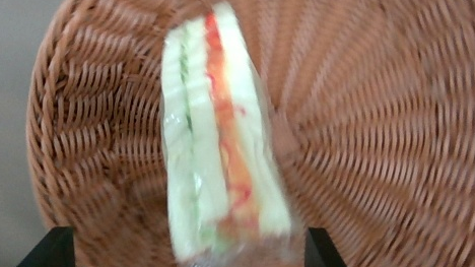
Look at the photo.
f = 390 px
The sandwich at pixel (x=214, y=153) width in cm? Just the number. 5
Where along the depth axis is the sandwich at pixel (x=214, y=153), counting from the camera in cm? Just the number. 18
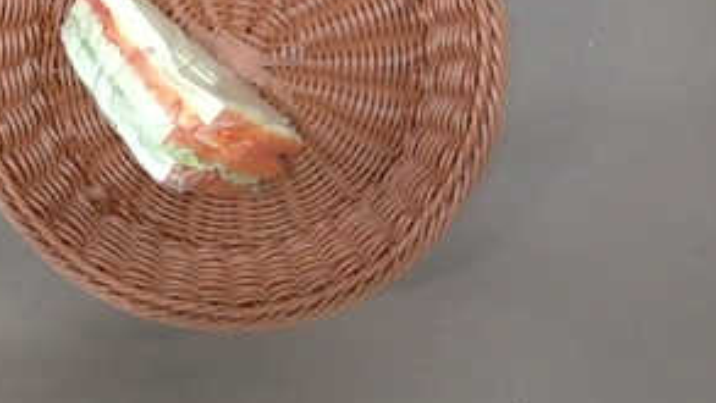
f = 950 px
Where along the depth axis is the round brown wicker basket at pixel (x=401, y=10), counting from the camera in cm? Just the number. 53
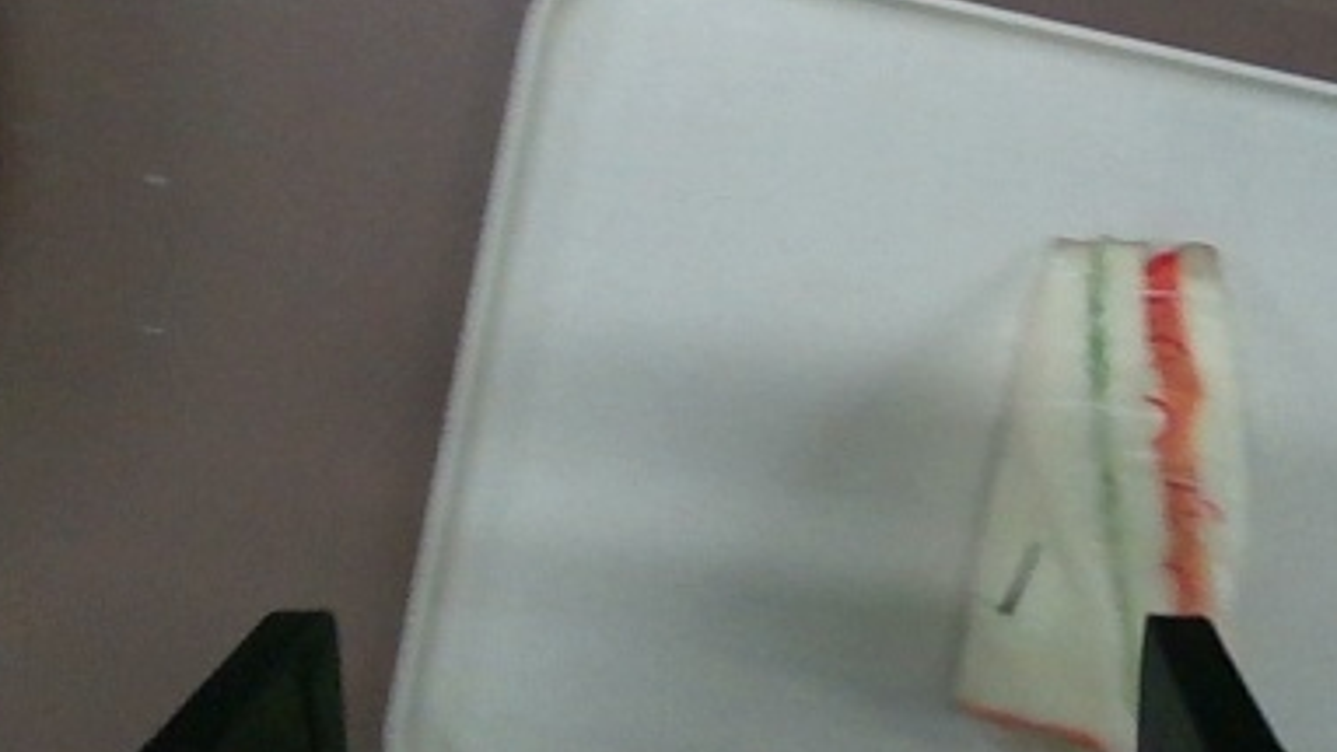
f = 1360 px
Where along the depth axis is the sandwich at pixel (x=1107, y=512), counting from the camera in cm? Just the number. 36
